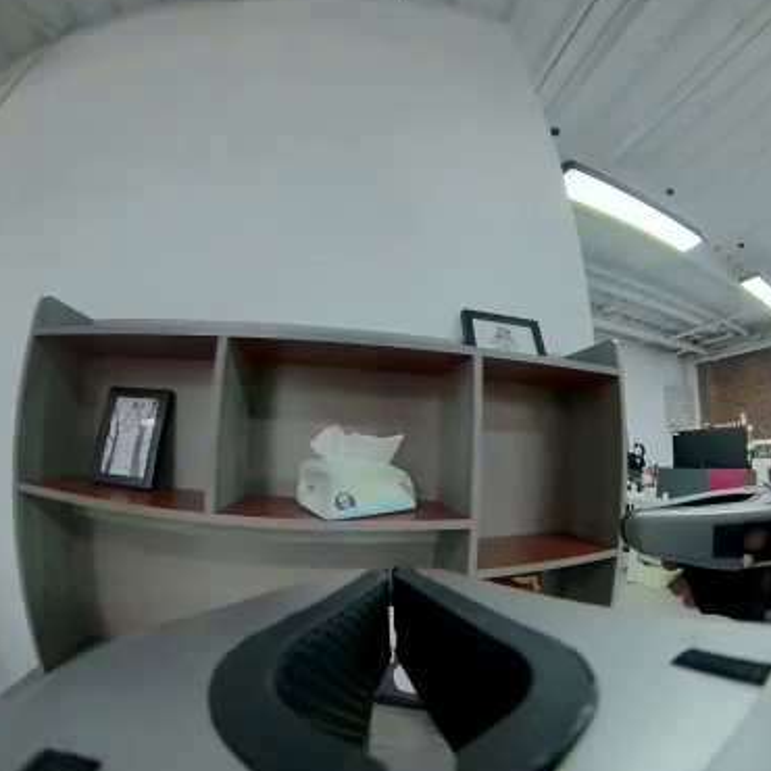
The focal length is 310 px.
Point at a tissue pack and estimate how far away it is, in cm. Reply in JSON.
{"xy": [355, 478], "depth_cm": 35.4}
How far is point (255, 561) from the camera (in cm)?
42.3
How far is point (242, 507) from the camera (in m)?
0.354
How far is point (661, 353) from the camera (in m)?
3.454
